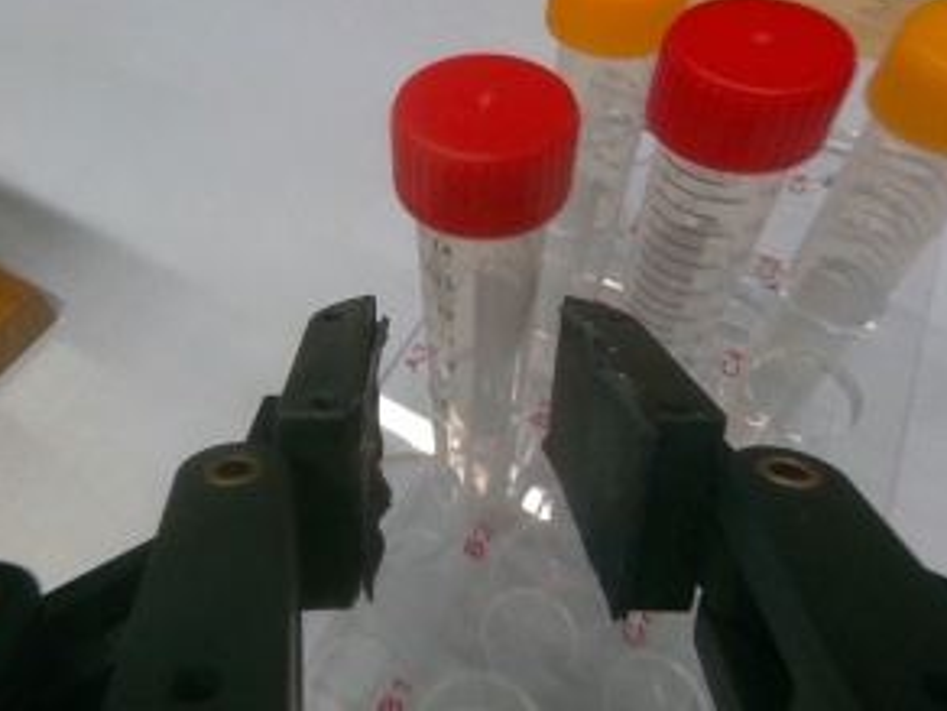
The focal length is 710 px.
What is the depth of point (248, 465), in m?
0.072
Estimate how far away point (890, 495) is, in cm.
17.5
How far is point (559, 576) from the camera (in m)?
0.163
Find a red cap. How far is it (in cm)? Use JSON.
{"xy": [488, 115], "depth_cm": 7.4}
